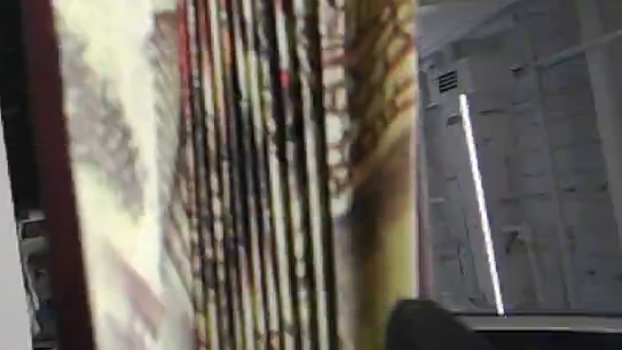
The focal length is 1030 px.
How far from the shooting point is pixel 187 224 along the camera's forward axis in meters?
0.139

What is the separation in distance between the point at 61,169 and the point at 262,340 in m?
0.048

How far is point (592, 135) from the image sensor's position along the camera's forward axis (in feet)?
19.300

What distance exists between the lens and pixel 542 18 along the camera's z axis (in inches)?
238.31

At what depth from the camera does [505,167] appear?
6.376m

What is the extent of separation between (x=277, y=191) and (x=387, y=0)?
1.22 inches

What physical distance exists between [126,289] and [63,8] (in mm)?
32

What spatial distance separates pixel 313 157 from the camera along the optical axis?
140mm

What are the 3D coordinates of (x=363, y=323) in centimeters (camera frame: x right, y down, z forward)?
(0.7, 2.0, 14.4)

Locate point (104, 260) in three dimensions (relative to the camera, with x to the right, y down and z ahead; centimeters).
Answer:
(-2.2, 0.9, 10.9)

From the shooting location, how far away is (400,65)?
0.146 metres

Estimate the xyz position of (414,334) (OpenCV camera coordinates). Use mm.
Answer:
(10, 17, 110)

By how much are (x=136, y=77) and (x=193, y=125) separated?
0.024 meters

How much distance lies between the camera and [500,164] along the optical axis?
638.3cm

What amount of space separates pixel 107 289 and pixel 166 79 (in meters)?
0.032

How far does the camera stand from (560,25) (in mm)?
5945

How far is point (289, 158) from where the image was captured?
140mm
